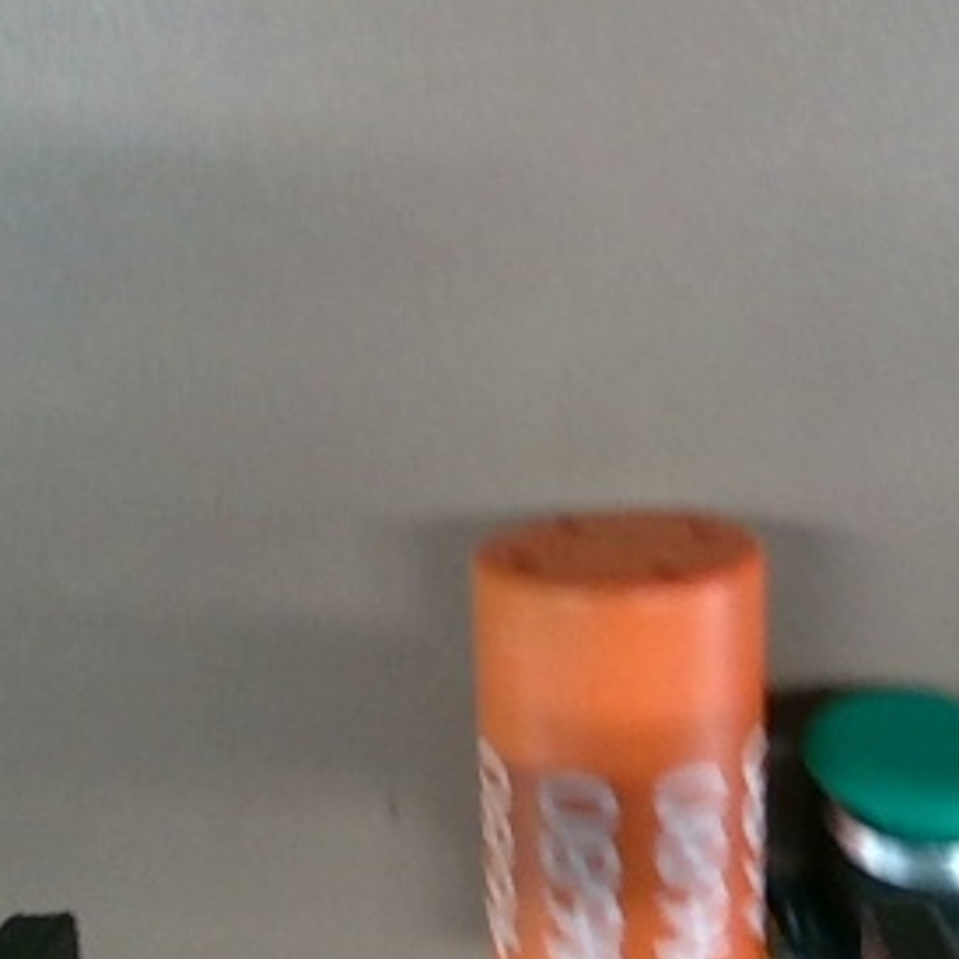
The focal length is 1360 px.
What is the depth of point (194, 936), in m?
0.253
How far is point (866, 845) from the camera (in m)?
0.213
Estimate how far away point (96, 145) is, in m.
0.223
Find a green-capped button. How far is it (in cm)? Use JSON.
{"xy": [918, 771], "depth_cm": 21.3}
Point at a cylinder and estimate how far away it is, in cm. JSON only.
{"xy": [624, 799], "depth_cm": 19.8}
